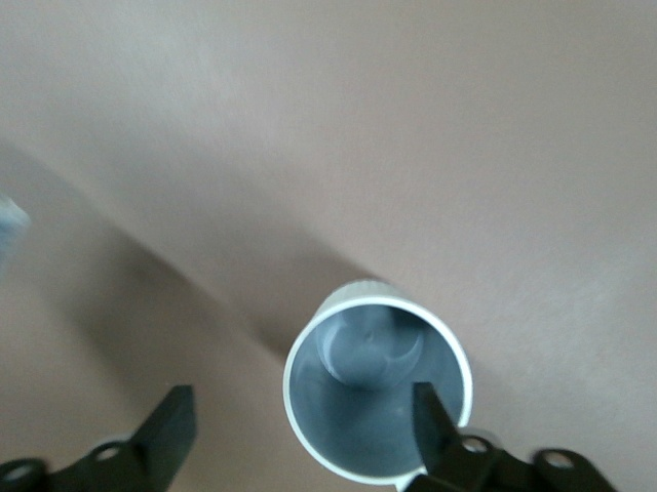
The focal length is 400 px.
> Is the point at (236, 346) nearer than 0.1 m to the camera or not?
Nope.
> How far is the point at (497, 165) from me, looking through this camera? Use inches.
10 in from the camera.
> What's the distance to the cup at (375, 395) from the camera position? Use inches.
Approximately 10 in.
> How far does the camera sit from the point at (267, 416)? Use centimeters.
Somewhere near 27 cm.
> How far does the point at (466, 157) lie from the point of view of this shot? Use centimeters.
That's 26 cm.
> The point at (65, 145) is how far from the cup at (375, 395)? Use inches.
That's roughly 11 in.
